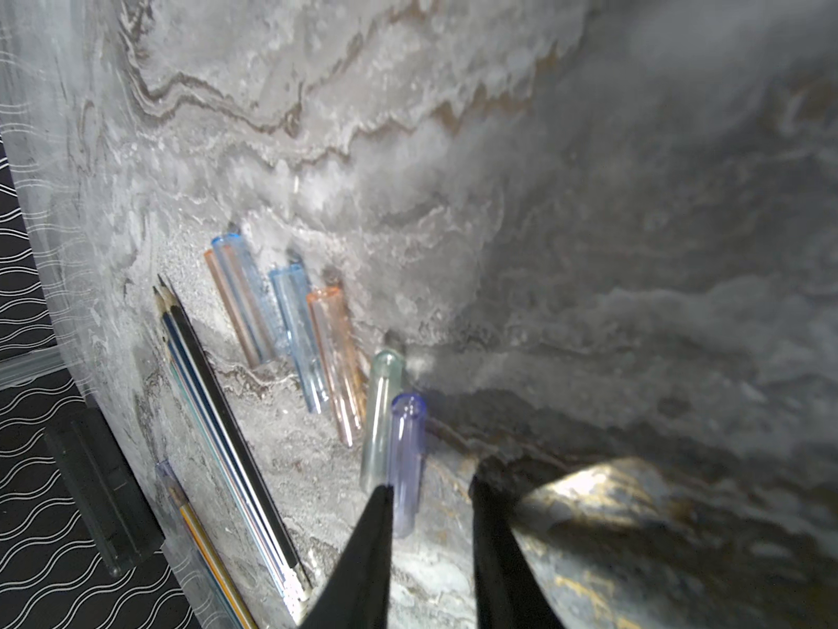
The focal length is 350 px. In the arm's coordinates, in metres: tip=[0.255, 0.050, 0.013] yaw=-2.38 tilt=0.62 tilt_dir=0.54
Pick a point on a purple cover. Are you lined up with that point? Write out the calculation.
Purple cover: pixel (407, 463)
Going straight down, the gripper lands at: (457, 487)
Offset right in the image ≈ -0.016 m
Offset up in the image ≈ 0.002 m
Image right, in the arm's axes = (cos(yaw), sin(yaw)) = (cos(-2.38), sin(-2.38)) = (-0.724, -0.690)
Image up, in the arm's axes = (-sin(yaw), cos(yaw)) = (0.690, -0.724)
Move = offset right × image right + offset up × image up = -0.016 × (-0.724, -0.690) + 0.002 × (0.690, -0.724) = (0.013, 0.010) m
Goal = tip + move = (0.255, 0.050) + (0.013, 0.010) = (0.268, 0.060) m
Length of the move = √(0.013² + 0.010²) = 0.016 m
Lined up (within 0.02 m)? 0.016 < 0.02, so yes
